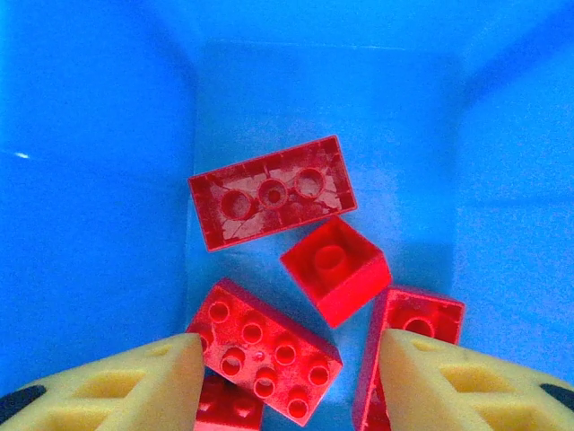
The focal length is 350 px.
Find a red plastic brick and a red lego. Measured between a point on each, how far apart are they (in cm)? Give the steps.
Red plastic brick: at (256, 197), depth ≈ 14.6 cm
Red lego: at (273, 358), depth ≈ 14.0 cm
Difference across the image ≈ 6.5 cm
Depth difference = 14.6 - 14.0 = 0.6 cm
Total distance = √(difference across the image² + depth difference²) = √(6.5² + 0.6²) = 6.5 cm
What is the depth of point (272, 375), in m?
0.14
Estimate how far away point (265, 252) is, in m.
0.16
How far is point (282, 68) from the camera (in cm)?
16.4
